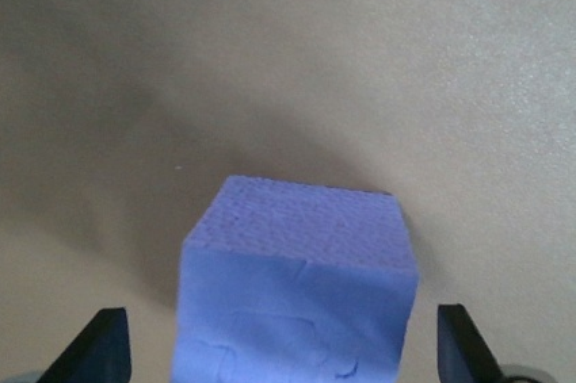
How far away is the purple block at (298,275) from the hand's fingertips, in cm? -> The purple block at (298,275) is 4.1 centimetres away.
